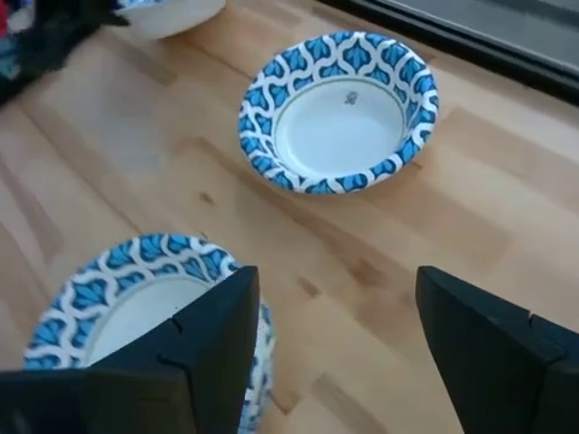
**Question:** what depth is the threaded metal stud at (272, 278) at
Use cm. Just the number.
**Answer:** not in view

